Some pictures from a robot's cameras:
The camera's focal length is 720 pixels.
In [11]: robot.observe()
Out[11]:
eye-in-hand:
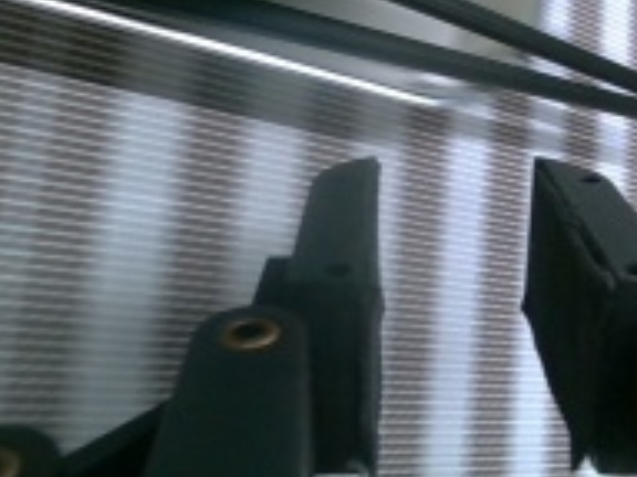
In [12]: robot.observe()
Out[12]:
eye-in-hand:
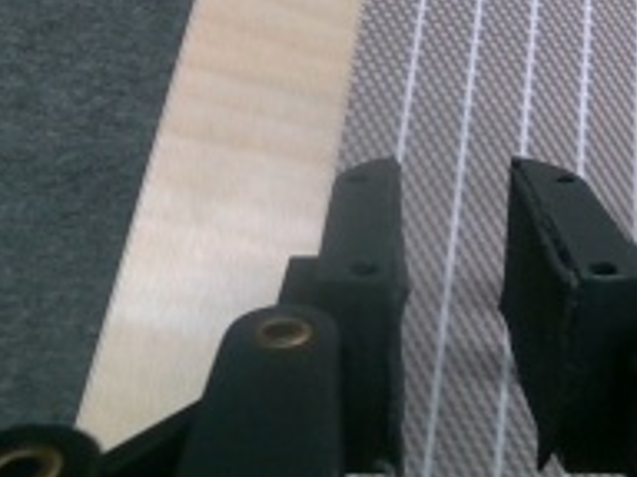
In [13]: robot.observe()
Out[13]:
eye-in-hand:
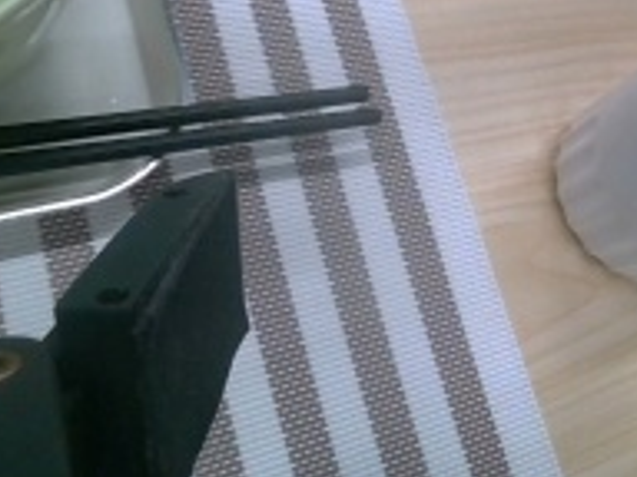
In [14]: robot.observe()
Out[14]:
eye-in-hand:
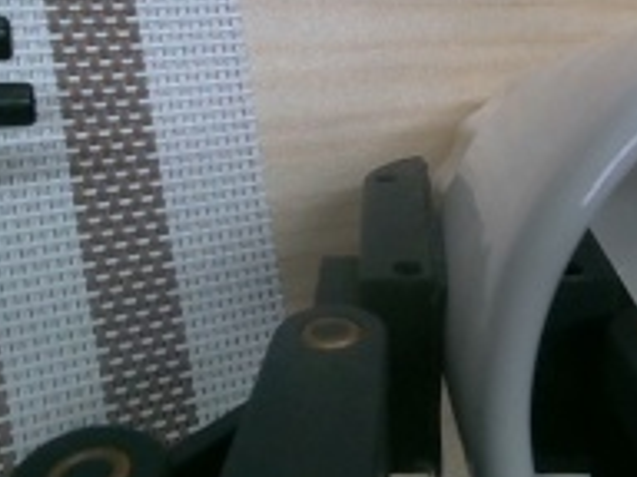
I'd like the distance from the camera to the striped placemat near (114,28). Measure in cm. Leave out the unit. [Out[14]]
9.9

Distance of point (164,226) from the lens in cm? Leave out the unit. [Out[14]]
10.2

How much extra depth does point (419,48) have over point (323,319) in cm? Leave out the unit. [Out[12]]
7.7

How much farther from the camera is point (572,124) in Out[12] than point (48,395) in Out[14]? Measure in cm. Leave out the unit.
5.2

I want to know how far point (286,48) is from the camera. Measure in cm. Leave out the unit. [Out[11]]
13.5

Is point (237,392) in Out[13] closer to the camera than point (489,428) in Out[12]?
No

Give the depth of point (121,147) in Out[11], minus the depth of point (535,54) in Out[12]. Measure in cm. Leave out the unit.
-3.0

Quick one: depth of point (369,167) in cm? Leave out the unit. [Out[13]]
20.9

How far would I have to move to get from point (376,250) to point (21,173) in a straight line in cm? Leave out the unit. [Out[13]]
9.4

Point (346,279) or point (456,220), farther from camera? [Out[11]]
point (456,220)

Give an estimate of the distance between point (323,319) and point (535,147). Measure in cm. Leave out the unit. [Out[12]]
9.0

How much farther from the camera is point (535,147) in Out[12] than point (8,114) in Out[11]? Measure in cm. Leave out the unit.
3.2

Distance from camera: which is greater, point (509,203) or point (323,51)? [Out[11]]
point (509,203)

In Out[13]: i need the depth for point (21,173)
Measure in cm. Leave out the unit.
18.4

